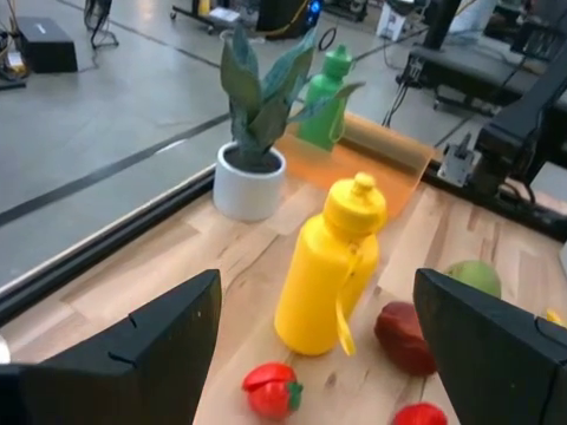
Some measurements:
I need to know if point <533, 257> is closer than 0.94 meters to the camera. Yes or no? Yes.
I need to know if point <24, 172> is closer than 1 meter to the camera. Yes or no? No.
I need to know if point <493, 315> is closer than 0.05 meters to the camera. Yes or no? No.
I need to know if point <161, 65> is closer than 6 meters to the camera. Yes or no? Yes.
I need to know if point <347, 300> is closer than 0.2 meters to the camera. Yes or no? No.
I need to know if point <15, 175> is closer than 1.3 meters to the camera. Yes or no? No.
